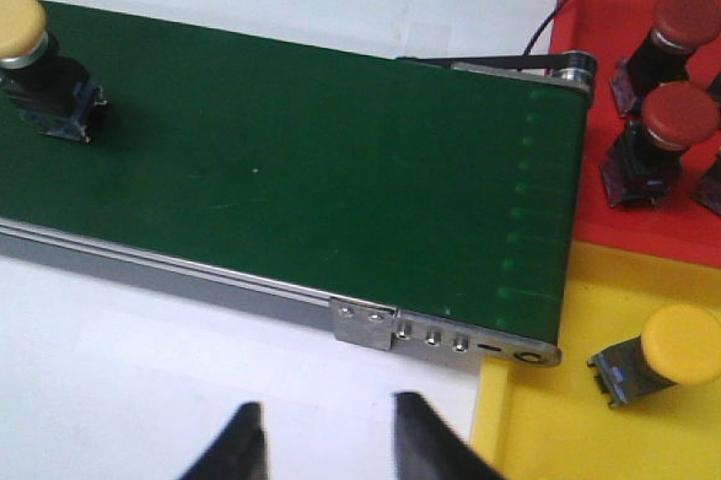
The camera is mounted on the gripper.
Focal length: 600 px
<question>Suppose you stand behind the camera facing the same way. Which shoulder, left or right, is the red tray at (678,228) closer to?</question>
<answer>Right</answer>
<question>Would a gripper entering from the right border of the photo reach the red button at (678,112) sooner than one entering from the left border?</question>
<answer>Yes</answer>
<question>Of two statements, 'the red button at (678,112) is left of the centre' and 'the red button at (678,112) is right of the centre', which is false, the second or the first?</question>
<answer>The first</answer>
